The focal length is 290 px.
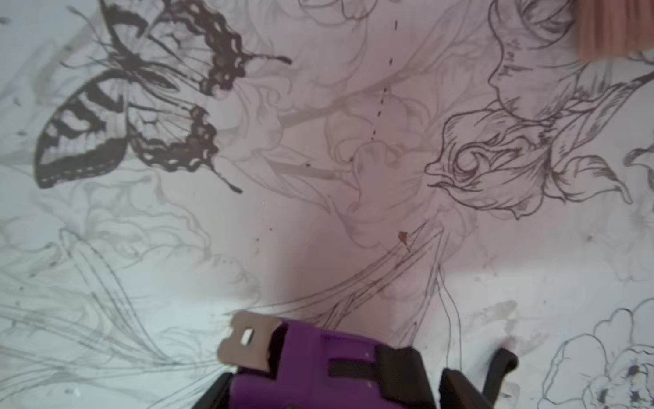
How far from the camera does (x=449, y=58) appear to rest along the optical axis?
0.106 metres

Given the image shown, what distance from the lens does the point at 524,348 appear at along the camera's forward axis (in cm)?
13.3

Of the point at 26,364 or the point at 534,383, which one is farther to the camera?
the point at 534,383

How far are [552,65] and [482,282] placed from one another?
8.3cm

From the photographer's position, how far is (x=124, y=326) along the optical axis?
117 millimetres

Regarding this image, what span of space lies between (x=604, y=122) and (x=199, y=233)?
16.3 centimetres

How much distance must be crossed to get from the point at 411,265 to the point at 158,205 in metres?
0.099

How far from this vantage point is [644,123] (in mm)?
116

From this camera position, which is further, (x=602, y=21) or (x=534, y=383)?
(x=534, y=383)

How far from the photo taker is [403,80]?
10.7 cm

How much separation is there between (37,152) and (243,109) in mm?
69

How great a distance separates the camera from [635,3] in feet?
0.331

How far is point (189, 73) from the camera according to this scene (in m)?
0.102

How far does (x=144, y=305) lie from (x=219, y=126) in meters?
0.071

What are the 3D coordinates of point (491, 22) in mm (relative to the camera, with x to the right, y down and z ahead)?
(58, -60, 105)

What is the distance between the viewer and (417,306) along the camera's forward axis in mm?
125

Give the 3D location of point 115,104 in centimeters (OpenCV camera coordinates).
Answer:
(-6.9, -3.0, 10.2)

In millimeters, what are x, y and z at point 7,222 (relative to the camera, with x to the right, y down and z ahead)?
(-110, 6, 107)

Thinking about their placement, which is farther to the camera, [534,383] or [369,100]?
[534,383]

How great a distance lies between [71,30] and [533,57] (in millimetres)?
155

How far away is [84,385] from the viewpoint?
0.396 feet
